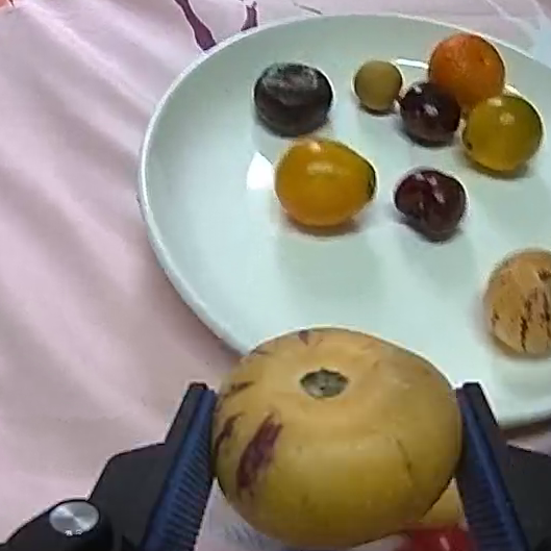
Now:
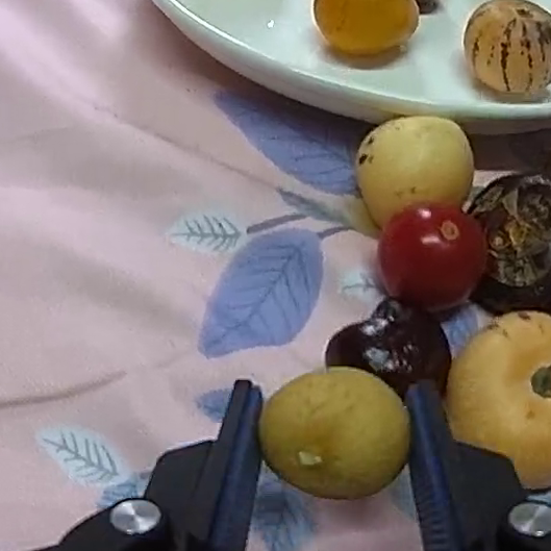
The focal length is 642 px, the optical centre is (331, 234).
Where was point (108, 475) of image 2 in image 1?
out of view
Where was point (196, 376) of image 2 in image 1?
out of view
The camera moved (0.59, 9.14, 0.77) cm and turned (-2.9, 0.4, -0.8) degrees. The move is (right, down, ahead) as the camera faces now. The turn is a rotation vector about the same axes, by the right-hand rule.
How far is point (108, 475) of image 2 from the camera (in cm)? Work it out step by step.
In image 1: out of view, so can't triangulate
Estimated depth: about 14.5 cm
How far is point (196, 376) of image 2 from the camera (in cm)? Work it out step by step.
In image 1: out of view, so can't triangulate
Estimated depth: about 16.4 cm
